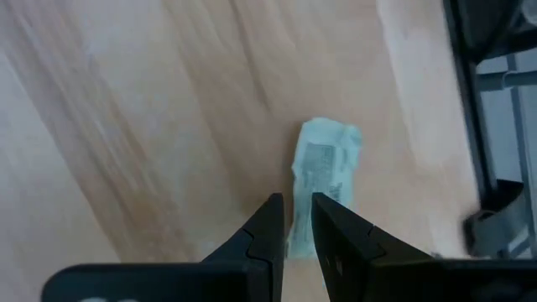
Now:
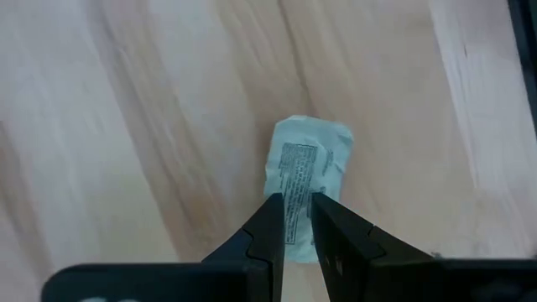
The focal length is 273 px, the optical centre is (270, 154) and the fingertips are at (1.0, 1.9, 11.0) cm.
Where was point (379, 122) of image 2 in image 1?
[332, 108]
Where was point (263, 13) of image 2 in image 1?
out of view
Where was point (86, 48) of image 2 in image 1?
out of view
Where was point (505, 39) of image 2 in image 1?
[437, 26]
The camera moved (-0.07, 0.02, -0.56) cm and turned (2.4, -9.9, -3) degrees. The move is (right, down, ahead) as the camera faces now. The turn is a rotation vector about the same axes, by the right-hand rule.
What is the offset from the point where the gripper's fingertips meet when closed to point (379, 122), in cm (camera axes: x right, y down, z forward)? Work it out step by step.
Match in image 1: (332, 108)
Lens distortion: small
Without the rotation = (332, 108) rotated by (-2.4, 9.9, 3) degrees = (386, 122)
Parallax in x = 386 - 379 = 7 px, too small to triangulate
Depth ≈ 11.6 cm
Right of the camera = (x - centre x) * depth / focal length = (379 - 270) * 11.6 / 273 = 4.6 cm
Down from the camera = (y - centre y) * depth / focal length = (122 - 154) * 11.6 / 273 = -1.4 cm
From the fingertips = (right, down, depth) - fingertips = (4.6, -1.4, 11.6) - (1.0, 1.9, 11.0) = (3.6, -3.3, 0.6) cm
Would closing now pinch that exact spot? no
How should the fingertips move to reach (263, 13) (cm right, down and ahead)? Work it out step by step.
Match in image 1: out of view, so can't triangulate
Depth ≈ 10.5 cm
Right of the camera = (x - centre x) * depth / focal length = (263 - 270) * 10.5 / 273 = -0.3 cm
Down from the camera = (y - centre y) * depth / focal length = (13 - 154) * 10.5 / 273 = -5.4 cm
From the fingertips = (right, down, depth) - fingertips = (-0.3, -5.4, 10.5) - (1.0, 1.9, 11.0) = (-1.3, -7.3, -0.5) cm
Would closing now pinch that exact spot? no
